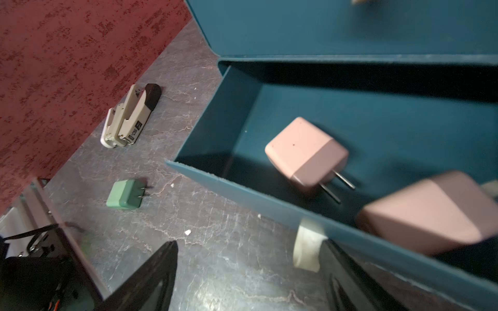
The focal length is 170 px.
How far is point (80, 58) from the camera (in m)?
0.440
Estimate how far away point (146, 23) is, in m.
0.542
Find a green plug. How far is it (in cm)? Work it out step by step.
Location: (126, 192)
Edge pixels: (111, 189), (141, 199)
Size in pixels = sqrt((141 - 111)**2 + (199 - 189)**2) = 32 px
Actual size ~ 5.1 cm
Distance from the camera = focal length * actual size / size in pixels = 170 * 5.1 / 32 = 27.1 cm
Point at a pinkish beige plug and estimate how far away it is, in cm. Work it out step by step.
Location: (305, 153)
Edge pixels: (294, 184), (334, 139)
Size in pixels = sqrt((334 - 294)**2 + (184 - 139)**2) = 60 px
Actual size ~ 4.1 cm
Distance from the camera = focal length * actual size / size in pixels = 170 * 4.1 / 60 = 11.6 cm
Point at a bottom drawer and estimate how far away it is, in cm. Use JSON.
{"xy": [412, 118], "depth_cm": 12.3}
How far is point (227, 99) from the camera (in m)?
0.149
